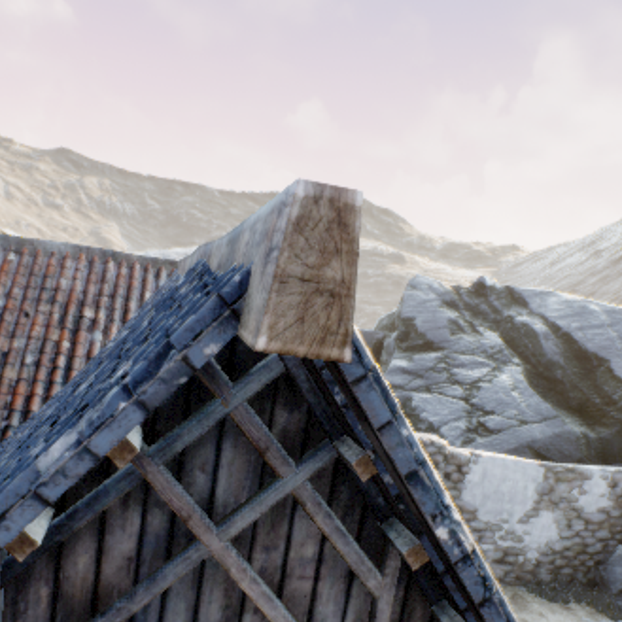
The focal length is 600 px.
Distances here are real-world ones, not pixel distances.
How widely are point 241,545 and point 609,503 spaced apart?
14.1 metres

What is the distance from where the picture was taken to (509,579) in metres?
13.5

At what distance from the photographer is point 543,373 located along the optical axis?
19.6m

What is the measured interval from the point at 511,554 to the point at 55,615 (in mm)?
13307

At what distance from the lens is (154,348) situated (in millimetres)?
1970

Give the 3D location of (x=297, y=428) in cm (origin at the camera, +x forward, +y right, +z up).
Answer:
(238, -6, -48)

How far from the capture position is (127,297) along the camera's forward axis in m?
8.35

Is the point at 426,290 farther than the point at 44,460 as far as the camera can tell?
Yes

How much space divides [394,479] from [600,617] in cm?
1352

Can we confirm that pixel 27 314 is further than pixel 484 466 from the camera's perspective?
No

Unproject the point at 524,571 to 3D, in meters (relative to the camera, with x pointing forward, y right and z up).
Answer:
(13.55, 4.92, -6.08)

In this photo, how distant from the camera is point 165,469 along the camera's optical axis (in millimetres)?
2245

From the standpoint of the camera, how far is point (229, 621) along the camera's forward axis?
236cm

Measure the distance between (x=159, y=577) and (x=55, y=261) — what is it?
7.07m

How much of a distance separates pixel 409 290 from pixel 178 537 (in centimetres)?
2316

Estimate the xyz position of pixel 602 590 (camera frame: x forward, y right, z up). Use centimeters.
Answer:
(1355, 669, -650)

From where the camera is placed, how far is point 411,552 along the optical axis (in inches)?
87.2

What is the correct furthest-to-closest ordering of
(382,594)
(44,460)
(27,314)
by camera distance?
(27,314) > (382,594) > (44,460)

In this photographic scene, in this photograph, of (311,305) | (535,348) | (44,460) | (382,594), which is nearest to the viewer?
(311,305)

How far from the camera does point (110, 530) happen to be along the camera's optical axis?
2.22 m

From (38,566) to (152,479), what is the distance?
56 centimetres

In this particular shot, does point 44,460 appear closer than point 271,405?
Yes

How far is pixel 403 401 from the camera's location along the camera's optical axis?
18.7m
